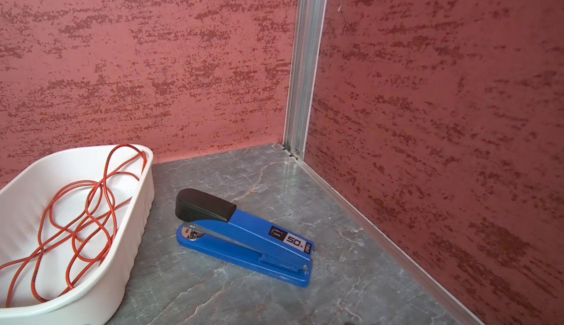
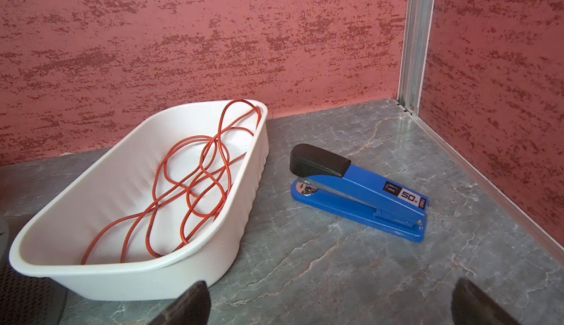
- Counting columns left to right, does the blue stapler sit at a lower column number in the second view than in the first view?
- No
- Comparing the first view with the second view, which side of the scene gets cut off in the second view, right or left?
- Right
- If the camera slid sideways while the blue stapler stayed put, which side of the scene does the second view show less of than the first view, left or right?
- Right
